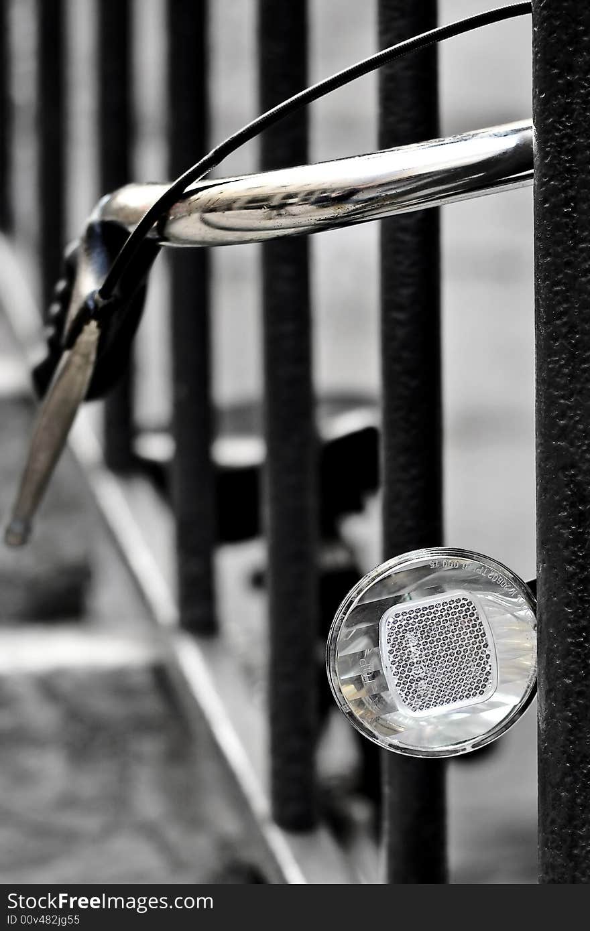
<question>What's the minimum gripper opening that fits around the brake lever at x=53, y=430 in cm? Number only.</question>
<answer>1.4</answer>
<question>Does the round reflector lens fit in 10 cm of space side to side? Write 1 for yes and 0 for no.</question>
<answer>1</answer>
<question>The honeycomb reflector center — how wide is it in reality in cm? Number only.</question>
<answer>4.0</answer>
